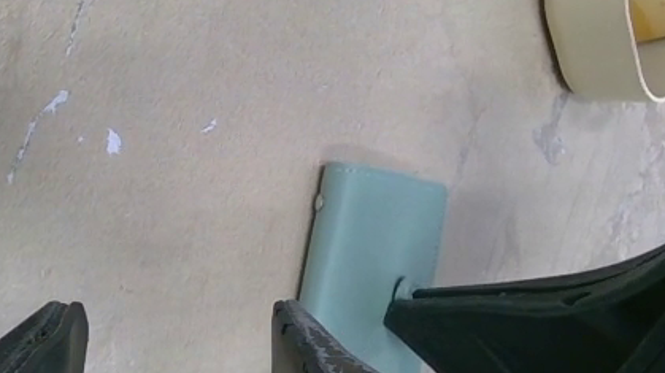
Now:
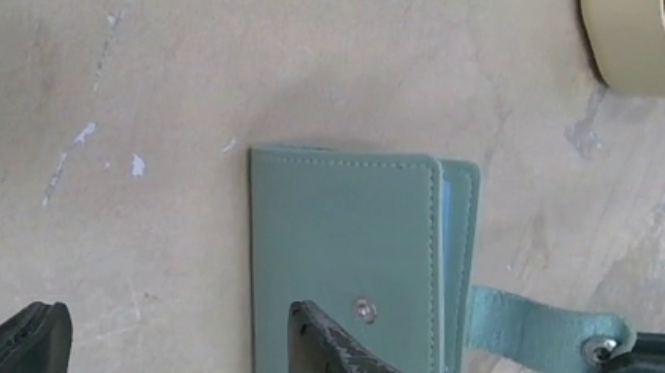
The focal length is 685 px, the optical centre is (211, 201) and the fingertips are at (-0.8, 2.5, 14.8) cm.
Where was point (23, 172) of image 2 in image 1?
out of view
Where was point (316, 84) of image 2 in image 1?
[298, 67]
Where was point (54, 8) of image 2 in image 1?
out of view
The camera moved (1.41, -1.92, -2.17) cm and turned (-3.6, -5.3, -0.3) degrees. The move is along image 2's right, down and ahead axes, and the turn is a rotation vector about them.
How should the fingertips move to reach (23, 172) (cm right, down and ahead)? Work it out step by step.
In image 1: out of view, so can't triangulate
Estimated depth ~ 20.8 cm
Right of the camera = (x - centre x) * depth / focal length = (23 - 211) * 20.8 / 685 = -5.7 cm
Down from the camera = (y - centre y) * depth / focal length = (172 - 201) * 20.8 / 685 = -0.9 cm
Offset = (right, down, depth) - fingertips = (-5.7, -0.9, 20.8) - (-0.8, 2.5, 14.8) = (-4.9, -3.4, 6.0) cm
Between the fingers? no
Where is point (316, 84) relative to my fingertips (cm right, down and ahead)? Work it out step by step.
In image 1: (298, 67)
Lens distortion: small
With the camera's turn undone = (298, 67) rotated by (3.6, 5.3, 0.3) degrees = (366, 20)
Parallax in y = 20 - 84 = -64 px
Pixels from centre = 20 - 201 = -181 px
Depth = (focal length * move down - pixels from centre * move ahead) / parallax = (685 * (-1.92) - (-181) * (-2.17)) / (-64) = (-1315.2 - 392.77) / (-64) = -1707.97 / (-64) = 26.7 cm
Right of the camera = (x - centre x) * depth / focal length = (316 - 211) * 26.7 / 685 = 4.1 cm
Down from the camera = (y - centre y) * depth / focal length = (84 - 201) * 26.7 / 685 = -4.6 cm
Offset = (right, down, depth) - fingertips = (4.1, -4.6, 26.7) - (-0.8, 2.5, 14.8) = (4.9, -7.1, 11.9) cm
Between the fingers? no
